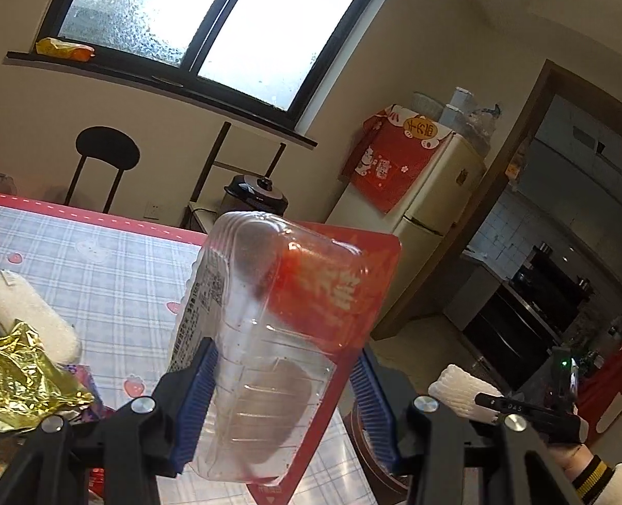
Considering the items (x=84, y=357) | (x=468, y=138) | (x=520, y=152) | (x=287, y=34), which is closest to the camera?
(x=84, y=357)

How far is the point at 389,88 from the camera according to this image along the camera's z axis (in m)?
1.72

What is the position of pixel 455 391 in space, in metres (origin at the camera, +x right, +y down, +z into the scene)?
(0.214, 0.199, 0.397)

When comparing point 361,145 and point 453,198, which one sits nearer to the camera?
point 453,198

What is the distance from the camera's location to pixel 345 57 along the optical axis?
148.7 cm

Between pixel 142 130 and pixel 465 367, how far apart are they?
3024mm

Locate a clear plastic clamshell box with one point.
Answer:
(277, 296)

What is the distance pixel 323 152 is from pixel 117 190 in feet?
3.71

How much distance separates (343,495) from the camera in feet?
0.93

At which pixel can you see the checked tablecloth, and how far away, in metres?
(76, 256), 0.399 metres

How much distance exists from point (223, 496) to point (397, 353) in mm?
2107

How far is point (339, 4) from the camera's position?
1371 millimetres

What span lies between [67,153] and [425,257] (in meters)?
1.97

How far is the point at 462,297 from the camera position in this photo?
3084mm

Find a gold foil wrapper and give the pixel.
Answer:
[9, 384]

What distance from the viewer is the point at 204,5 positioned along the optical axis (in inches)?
41.08

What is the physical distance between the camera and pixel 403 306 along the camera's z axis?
2040 mm

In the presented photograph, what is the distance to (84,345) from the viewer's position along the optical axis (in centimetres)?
29.5

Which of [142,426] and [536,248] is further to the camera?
[536,248]

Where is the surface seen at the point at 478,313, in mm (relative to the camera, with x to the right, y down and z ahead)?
(1751, 609, 2939)
